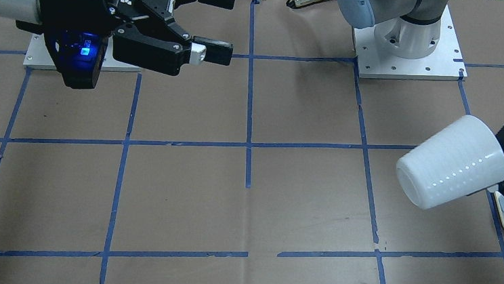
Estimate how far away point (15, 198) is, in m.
0.886
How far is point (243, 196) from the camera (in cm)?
90.7
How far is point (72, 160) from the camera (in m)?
0.932
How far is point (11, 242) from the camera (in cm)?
83.6
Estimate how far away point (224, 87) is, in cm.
103.7
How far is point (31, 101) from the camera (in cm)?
99.7
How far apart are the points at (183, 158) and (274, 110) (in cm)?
22.2
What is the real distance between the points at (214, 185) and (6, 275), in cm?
39.0
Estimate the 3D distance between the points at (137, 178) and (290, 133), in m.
0.320
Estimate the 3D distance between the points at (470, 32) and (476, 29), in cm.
1.9
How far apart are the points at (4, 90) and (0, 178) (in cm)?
22.2
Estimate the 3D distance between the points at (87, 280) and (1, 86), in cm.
50.6
